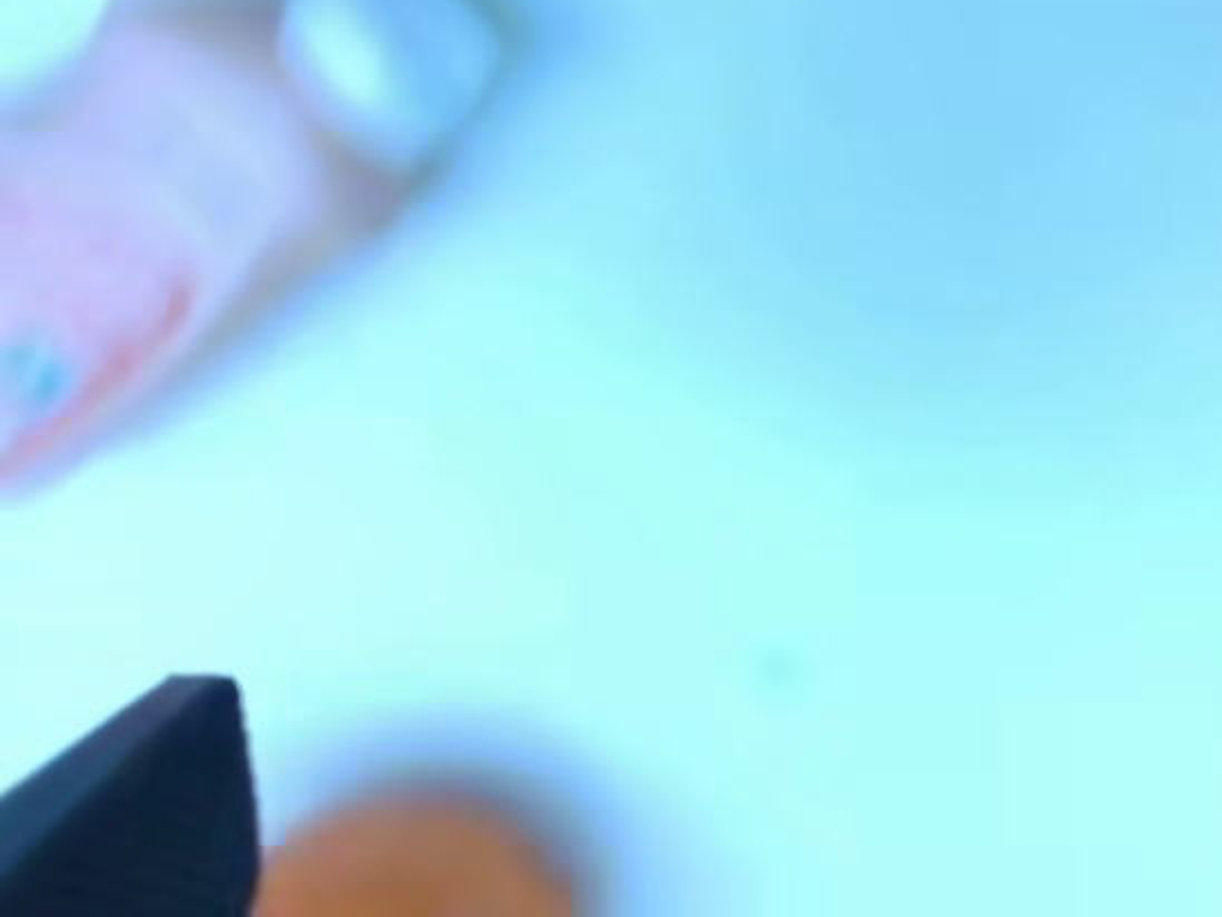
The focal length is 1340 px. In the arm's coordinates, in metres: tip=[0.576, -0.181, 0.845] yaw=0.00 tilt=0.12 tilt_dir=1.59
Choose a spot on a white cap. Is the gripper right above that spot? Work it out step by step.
White cap: at (393, 52)
Going straight down, the gripper lands at: (737, 398)
Offset right in the image ~ -0.055 m
Offset up in the image ~ 0.056 m
Image right, in the arm's axes = (cos(yaw), sin(yaw)) = (cos(0.00), sin(0.00)) = (1.000, 0.000)
Image up, in the arm's axes = (-sin(yaw), cos(yaw)) = (0.000, 1.000)
Move = offset right * image right + offset up * image up = -0.055 * (1.000, 0.000) + 0.056 * (0.000, 1.000) = (-0.055, 0.056) m
Target = tip + move = (0.576, -0.181) + (-0.055, 0.056) = (0.521, -0.125) m
Length of the move = sqrt((-0.055)**2 + 0.056**2) = 0.078 m
Lined up (within 0.02 m)? 0.078 >= 0.02, so no
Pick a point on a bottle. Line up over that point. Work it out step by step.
Bottle: at (239, 130)
Going straight down, the gripper lands at: (737, 398)
Offset right in the image ~ -0.081 m
Offset up in the image ~ 0.044 m
Image right, in the arm's axes = (cos(yaw), sin(yaw)) = (cos(0.00), sin(0.00)) = (1.000, 0.000)
Image up, in the arm's axes = (-sin(yaw), cos(yaw)) = (0.000, 1.000)
Move = offset right * image right + offset up * image up = -0.081 * (1.000, 0.000) + 0.044 * (0.000, 1.000) = (-0.081, 0.044) m
Target = tip + move = (0.576, -0.181) + (-0.081, 0.044) = (0.495, -0.137) m
Length of the move = sqrt((-0.081)**2 + 0.044**2) = 0.092 m
Lined up before moving (within 0.02 m)? 0.092 >= 0.02, so no
